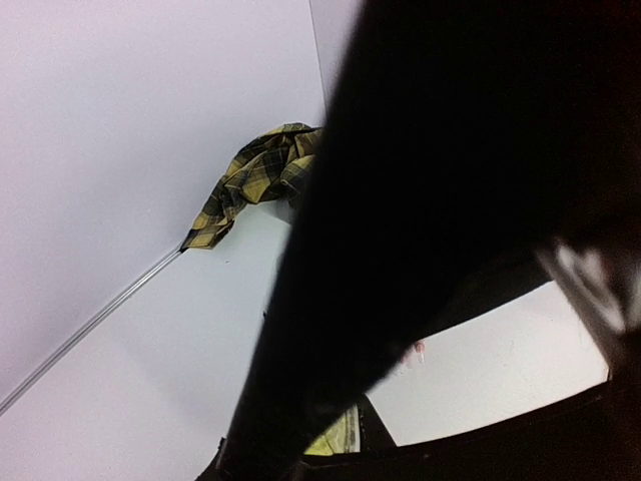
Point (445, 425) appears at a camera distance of 32 centimetres.
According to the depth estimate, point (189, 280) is 56 centimetres from the camera.
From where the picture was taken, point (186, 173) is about 62 centimetres away.
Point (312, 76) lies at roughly 80 centimetres from the camera.
